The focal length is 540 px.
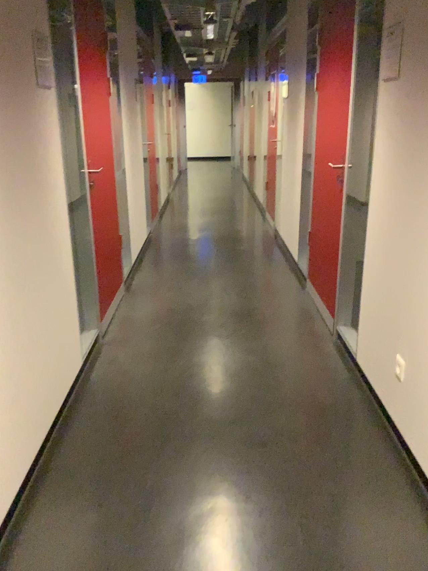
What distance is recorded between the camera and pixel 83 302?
3076 mm

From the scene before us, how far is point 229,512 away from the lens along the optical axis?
1.92m

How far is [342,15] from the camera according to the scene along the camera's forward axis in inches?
122

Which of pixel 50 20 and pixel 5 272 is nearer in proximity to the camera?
pixel 5 272

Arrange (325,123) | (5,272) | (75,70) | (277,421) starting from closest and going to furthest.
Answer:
(5,272) < (277,421) < (75,70) < (325,123)

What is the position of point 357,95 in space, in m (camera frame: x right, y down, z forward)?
(0.77, -1.01, 2.88)

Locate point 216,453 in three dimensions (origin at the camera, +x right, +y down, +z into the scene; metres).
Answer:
(0.01, 0.71, 2.27)

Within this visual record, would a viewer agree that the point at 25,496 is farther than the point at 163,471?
No

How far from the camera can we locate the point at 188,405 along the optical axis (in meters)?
2.64

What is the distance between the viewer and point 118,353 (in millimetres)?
3243

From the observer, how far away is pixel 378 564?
1.71 m

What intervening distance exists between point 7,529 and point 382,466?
4.73ft

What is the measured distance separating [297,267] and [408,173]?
2.45 meters

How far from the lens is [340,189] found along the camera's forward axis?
135 inches

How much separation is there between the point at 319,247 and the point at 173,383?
1518 mm

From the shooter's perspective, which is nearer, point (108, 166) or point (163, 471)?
point (163, 471)

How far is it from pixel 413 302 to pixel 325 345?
1.26 m

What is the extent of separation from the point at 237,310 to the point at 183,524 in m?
2.16

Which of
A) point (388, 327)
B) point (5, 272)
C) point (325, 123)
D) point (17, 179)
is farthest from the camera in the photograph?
point (325, 123)

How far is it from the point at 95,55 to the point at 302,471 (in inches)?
108

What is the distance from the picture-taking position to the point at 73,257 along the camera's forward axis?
2.85 m

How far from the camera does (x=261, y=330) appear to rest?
355 cm

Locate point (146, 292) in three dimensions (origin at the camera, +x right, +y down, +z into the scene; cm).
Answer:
(-55, 6, 431)
